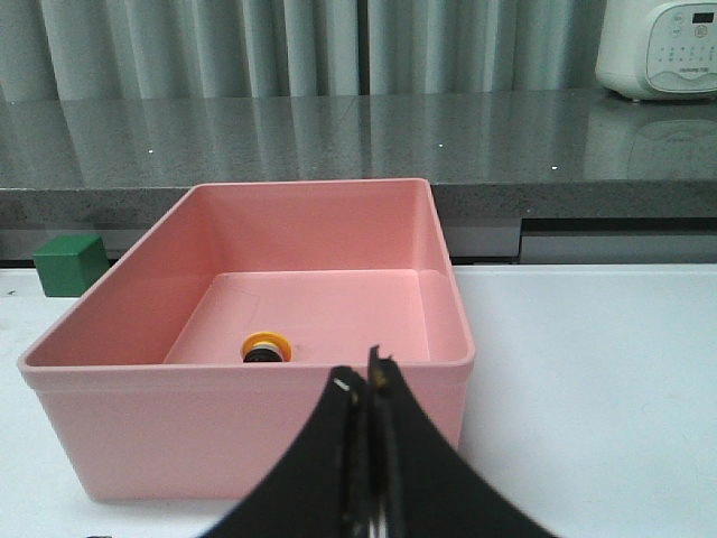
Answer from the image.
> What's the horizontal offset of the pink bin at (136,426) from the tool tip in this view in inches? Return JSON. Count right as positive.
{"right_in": -4.9}
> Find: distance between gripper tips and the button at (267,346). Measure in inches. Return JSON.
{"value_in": 12.0}
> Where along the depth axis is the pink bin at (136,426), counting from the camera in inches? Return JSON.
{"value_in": 11.9}
